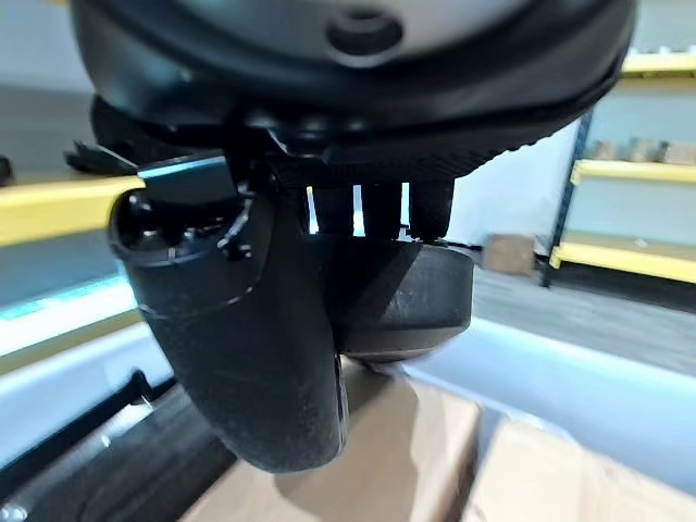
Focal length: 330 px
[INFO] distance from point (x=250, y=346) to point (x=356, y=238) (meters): 0.045
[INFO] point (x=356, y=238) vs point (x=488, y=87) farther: point (x=356, y=238)
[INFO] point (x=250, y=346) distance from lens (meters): 0.067
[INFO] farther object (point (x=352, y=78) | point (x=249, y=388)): point (x=249, y=388)
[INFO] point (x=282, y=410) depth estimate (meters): 0.078
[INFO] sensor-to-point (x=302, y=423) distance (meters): 0.082
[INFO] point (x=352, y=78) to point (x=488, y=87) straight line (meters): 0.020
